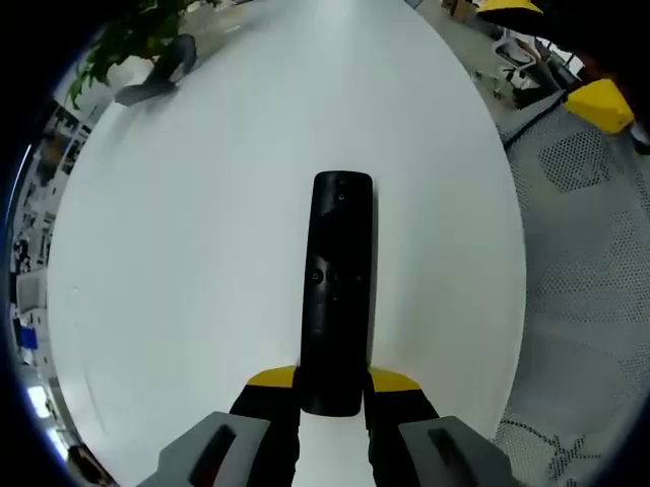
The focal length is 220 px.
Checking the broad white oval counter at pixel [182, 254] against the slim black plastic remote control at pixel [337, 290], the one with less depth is the slim black plastic remote control.
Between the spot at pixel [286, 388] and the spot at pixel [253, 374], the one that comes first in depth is the spot at pixel [286, 388].
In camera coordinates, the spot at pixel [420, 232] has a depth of 13.4 cm.
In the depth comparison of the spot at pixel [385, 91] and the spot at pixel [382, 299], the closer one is the spot at pixel [382, 299].
